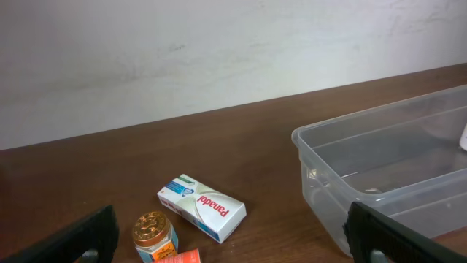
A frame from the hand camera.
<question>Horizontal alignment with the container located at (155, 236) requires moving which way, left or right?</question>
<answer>left</answer>
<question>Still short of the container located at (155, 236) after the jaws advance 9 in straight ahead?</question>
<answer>No.</answer>
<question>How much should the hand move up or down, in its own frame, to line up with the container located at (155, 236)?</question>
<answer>Down: 5.0 in.</answer>
